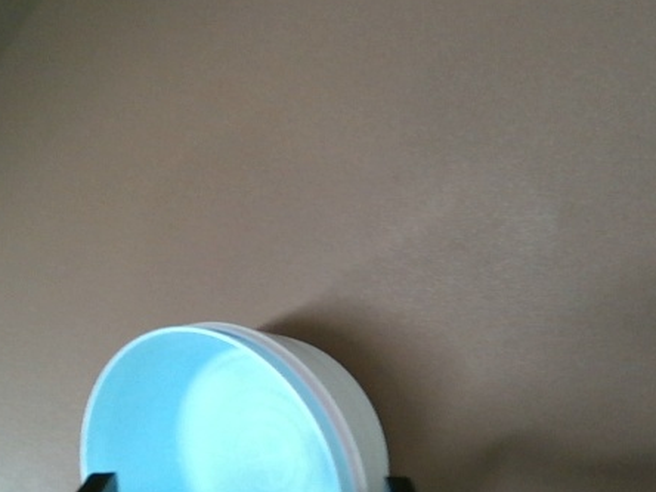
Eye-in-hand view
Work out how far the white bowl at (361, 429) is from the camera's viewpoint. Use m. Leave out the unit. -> 0.202
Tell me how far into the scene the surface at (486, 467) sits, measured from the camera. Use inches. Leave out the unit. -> 8.2
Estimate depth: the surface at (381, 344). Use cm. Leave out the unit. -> 22.9
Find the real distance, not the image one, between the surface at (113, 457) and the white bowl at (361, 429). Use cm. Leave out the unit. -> 10.5
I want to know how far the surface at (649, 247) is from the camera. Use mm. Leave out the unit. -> 187
